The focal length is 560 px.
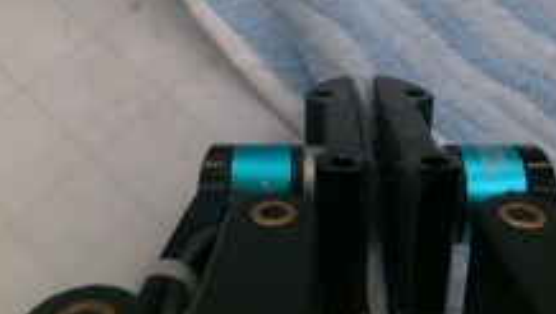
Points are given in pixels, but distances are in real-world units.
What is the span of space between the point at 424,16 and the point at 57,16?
89 millimetres

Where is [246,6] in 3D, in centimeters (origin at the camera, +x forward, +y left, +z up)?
(11.8, 0.7, 3.3)

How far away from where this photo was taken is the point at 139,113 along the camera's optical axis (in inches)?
4.77

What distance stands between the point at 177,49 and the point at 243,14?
0.78 inches

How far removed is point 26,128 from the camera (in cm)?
12.0

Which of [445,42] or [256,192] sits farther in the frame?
[445,42]

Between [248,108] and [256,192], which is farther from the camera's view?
[248,108]

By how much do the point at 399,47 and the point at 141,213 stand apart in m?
0.069

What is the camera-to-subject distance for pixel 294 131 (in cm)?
10.2

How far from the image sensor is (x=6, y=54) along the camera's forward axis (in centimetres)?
12.8

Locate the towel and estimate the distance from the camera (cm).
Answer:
(536,24), 13.2 cm

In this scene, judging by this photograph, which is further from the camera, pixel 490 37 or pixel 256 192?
pixel 490 37

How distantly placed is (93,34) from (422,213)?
0.296ft

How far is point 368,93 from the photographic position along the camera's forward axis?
0.342 feet

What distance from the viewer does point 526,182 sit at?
3.06 inches

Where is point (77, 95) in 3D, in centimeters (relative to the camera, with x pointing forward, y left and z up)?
(12.3, 4.4, 1.4)

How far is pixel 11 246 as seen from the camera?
0.359 feet

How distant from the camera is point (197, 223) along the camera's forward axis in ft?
0.256
